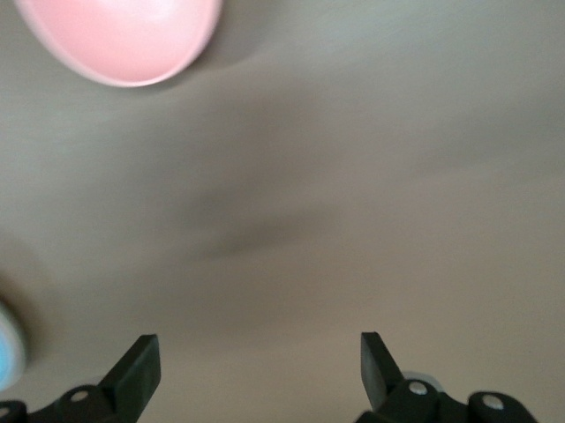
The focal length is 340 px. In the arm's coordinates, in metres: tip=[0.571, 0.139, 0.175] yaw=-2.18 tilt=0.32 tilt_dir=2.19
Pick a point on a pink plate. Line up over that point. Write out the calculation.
Pink plate: at (122, 43)
Where the gripper would land: (292, 198)
Gap right in the image ~ -0.134 m
Gap up in the image ~ 0.136 m
Image right, in the arm's axes = (cos(yaw), sin(yaw)) = (cos(-2.18), sin(-2.18)) = (-0.572, -0.820)
Image up, in the arm's axes = (-sin(yaw), cos(yaw)) = (0.820, -0.572)
Move = gap right * image right + gap up * image up = -0.134 * (-0.572, -0.820) + 0.136 * (0.820, -0.572) = (0.188, 0.032) m
New position = tip + move = (0.571, 0.139) + (0.188, 0.032) = (0.759, 0.171) m
Distance to move = sqrt(0.188**2 + 0.032**2) = 0.191 m
Already lined up (within 0.02 m)? 0.191 >= 0.02, so no
